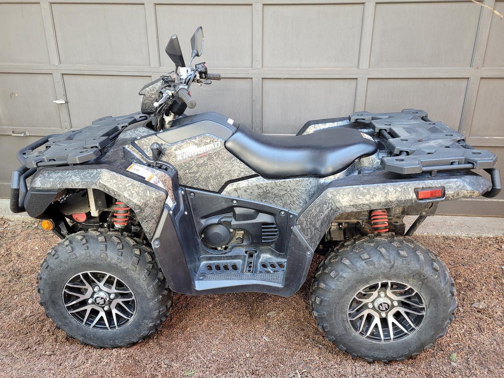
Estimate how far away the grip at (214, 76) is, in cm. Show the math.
Edge pixels: (207, 76), (221, 77)
True span ~ 8.0 cm
Span in pixels = sqrt((221 - 207)**2 + (77 - 76)**2) = 14 px
Focal length ~ 380 px
Distance from the camera = focal length * true span / span in pixels = 380 * 8.0 / 14 = 217.1 cm
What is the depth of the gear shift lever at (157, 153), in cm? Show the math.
Edge pixels: (153, 142), (156, 161)
True span ~ 8.8 cm
Span in pixels = sqrt((156 - 153)**2 + (161 - 142)**2) = 19 px
Distance from the camera = focal length * true span / span in pixels = 380 * 8.8 / 19 = 176.0 cm
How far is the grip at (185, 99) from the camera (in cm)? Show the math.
Edge pixels: (178, 88), (195, 106)
True span ~ 9.9 cm
Span in pixels = sqrt((195 - 178)**2 + (106 - 88)**2) = 25 px
Distance from the camera = focal length * true span / span in pixels = 380 * 9.9 / 25 = 150.5 cm
